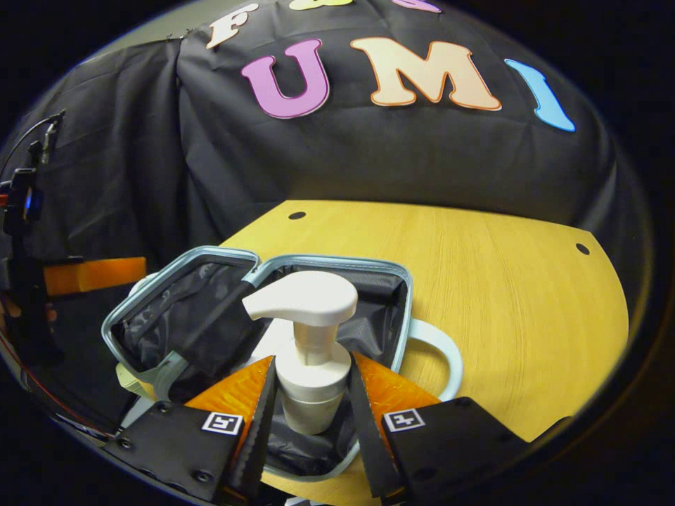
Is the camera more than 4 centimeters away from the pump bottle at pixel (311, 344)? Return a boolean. true
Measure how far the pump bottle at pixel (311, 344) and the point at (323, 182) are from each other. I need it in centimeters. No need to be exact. About 66 centimeters.
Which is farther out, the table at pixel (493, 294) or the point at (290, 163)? The point at (290, 163), I'd say.
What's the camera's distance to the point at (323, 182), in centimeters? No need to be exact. Roughly 69 centimeters from the viewpoint.
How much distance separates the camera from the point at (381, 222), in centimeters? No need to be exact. Roughly 57 centimeters from the viewpoint.
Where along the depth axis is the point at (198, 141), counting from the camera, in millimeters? The point at (198, 141) sits about 697 millimeters away.
